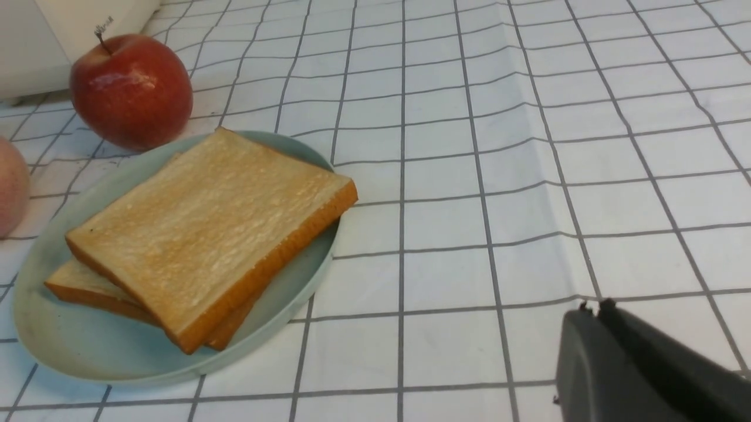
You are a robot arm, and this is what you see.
Query: Before the grasp: does the slice seen at (194, 239) fit within a 5.9 centimetres grip aperture? Answer yes or no.
Result: No.
Query: I'd like the distance from the camera to the slice seen at (194, 239).
Result: 26.8 centimetres.
